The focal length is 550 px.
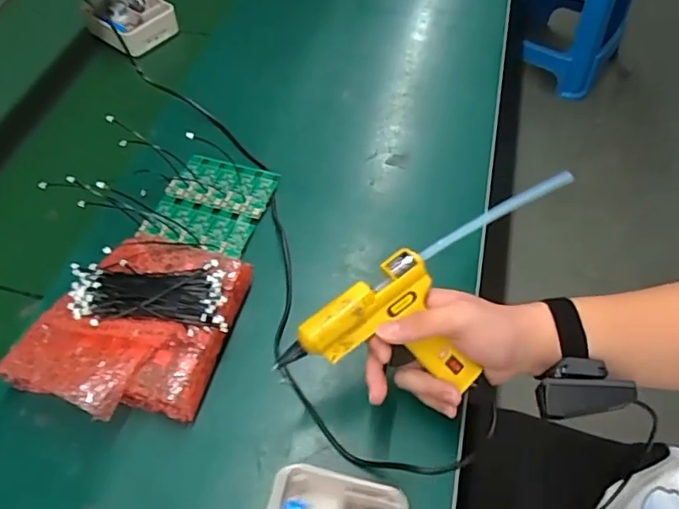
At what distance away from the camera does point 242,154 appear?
692 millimetres

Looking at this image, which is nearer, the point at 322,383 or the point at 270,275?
the point at 322,383

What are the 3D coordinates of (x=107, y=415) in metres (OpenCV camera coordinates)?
(-0.199, 0.138, 0.467)

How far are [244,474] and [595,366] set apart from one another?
1.005 ft

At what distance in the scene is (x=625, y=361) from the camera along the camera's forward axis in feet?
1.517

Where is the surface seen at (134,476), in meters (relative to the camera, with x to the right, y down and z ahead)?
(-0.177, 0.192, 0.470)

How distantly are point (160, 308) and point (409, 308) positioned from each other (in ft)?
0.760

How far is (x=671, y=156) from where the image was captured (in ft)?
6.139

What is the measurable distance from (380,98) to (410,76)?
0.204ft

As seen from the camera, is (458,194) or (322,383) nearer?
(322,383)

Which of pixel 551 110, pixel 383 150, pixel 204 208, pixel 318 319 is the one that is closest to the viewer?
pixel 318 319

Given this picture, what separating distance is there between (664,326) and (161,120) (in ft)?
2.009

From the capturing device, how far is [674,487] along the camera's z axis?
0.369 m

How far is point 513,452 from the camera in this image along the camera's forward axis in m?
0.588

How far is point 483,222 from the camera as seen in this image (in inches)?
19.21

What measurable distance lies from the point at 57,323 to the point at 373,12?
0.656 metres

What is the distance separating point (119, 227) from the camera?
0.599m

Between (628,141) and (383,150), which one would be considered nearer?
(383,150)

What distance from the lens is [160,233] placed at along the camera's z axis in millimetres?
610

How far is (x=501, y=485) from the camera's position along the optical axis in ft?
1.878

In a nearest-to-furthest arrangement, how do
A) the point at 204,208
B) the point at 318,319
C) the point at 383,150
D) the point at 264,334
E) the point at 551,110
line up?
the point at 318,319 < the point at 264,334 < the point at 204,208 < the point at 383,150 < the point at 551,110

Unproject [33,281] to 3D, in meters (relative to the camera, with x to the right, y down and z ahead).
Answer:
(-0.335, 0.029, 0.595)

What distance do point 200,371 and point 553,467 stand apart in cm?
37.8
